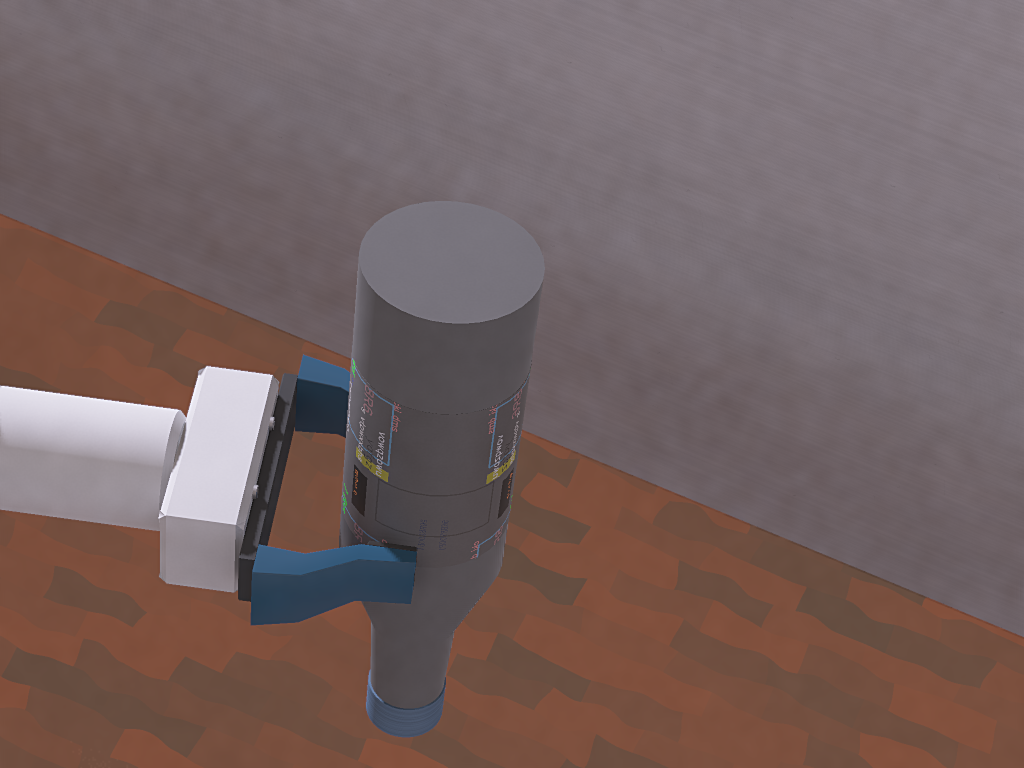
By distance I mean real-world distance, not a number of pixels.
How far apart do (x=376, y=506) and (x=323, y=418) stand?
77 millimetres

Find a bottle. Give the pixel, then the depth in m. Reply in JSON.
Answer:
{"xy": [435, 429], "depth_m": 0.749}

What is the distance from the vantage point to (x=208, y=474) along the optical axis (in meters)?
0.795

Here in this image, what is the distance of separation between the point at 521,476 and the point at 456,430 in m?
0.391

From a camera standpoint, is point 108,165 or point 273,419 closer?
point 273,419

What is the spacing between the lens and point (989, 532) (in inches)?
52.25

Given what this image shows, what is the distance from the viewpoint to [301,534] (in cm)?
112.1

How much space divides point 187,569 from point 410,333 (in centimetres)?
13.5

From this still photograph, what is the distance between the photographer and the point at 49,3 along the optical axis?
50.68 inches

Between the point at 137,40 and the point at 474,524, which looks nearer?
the point at 474,524

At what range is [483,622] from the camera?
1102 millimetres

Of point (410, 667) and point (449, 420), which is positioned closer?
point (449, 420)

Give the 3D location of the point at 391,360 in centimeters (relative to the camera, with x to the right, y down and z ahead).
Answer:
(-3.9, -0.8, 73.6)

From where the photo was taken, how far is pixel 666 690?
1.088 m

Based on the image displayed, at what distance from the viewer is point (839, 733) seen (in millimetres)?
1081

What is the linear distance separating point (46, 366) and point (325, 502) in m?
0.162

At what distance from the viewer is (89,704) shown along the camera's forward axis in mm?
1076

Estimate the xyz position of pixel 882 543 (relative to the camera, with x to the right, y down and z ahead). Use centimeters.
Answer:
(22.5, 9.7, 139.3)
